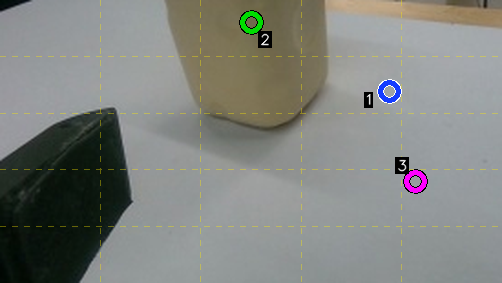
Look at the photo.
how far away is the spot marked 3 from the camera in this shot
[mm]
Approximately 207 mm.
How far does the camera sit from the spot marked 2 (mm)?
Approximately 220 mm.
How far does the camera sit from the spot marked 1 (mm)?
Approximately 280 mm.
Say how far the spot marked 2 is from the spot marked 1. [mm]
Approximately 121 mm.
